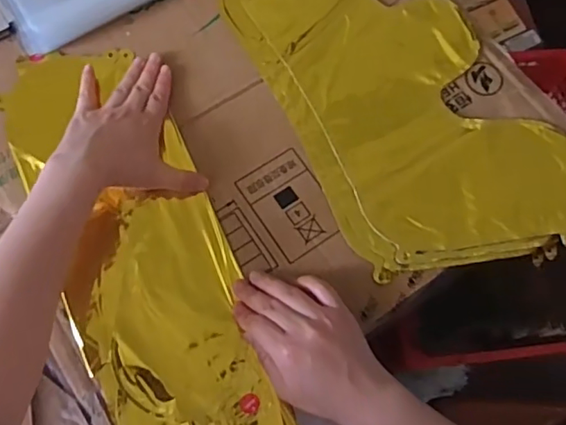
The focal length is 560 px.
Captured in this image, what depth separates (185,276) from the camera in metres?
0.482

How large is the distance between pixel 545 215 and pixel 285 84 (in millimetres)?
272

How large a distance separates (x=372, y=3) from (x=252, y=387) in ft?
1.282

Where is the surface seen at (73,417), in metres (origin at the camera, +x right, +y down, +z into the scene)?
(-0.167, 0.162, 0.445)

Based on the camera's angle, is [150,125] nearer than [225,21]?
Yes

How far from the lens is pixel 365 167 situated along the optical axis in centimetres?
52.3

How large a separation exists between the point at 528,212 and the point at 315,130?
0.210 m

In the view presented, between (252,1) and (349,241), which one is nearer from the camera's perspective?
(349,241)

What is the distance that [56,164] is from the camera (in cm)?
42.5

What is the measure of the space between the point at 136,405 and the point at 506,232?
35.5 cm

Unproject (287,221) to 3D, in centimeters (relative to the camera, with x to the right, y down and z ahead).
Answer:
(0.3, 0.8, 50.6)

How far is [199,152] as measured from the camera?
1.700ft

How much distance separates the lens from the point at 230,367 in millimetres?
461

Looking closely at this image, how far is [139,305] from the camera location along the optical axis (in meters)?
0.464

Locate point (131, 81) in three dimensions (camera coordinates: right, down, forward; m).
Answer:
(-0.144, -0.124, 0.518)

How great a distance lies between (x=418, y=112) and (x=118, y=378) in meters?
0.362

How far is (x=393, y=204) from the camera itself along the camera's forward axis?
516mm

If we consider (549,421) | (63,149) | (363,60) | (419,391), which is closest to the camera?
(63,149)

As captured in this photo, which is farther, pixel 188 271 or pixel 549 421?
pixel 549 421

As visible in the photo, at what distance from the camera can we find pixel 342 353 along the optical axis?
1.408 feet

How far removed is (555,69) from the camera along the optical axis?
92.6 cm

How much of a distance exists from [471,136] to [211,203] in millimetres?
257

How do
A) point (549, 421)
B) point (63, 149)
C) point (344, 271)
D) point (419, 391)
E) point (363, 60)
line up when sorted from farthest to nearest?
point (419, 391), point (549, 421), point (363, 60), point (344, 271), point (63, 149)
